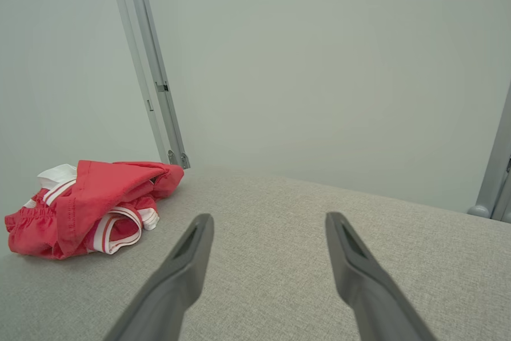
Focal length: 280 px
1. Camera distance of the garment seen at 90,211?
Looks like 13.0 in.
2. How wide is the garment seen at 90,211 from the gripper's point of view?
About 8.5 in, judging by the image.
